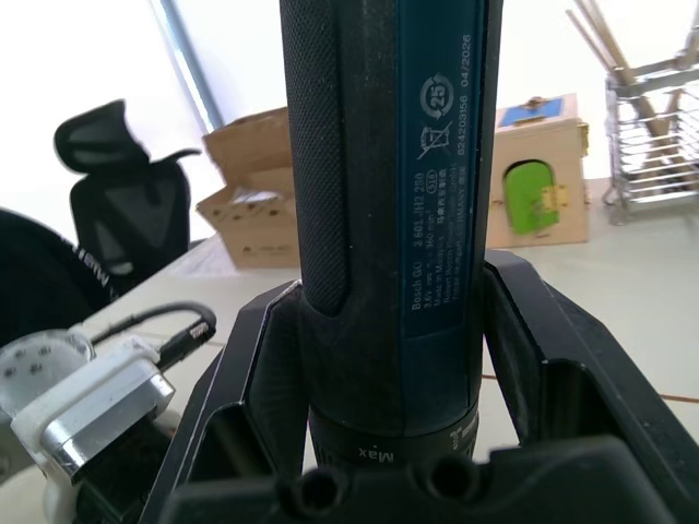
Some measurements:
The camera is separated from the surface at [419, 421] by 8.0 cm.
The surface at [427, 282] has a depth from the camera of 7.0 cm.
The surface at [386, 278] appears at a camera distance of 6.8 cm.
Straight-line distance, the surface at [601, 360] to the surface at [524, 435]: 1.7 cm.
